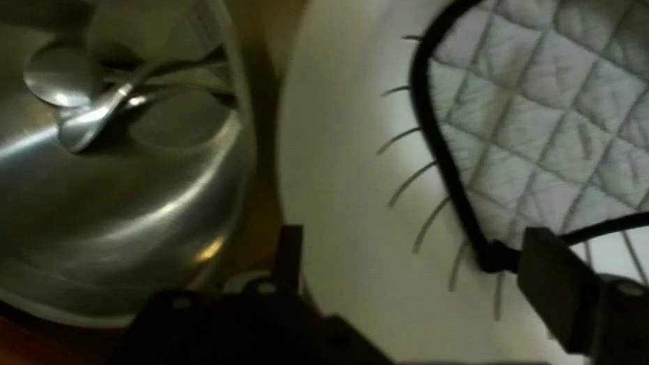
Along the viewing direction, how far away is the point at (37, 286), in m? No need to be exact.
Close to 0.31 metres.
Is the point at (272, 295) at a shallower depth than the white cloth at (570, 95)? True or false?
True
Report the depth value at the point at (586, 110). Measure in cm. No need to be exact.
It's 27 centimetres away.
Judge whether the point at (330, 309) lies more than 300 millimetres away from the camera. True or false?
False
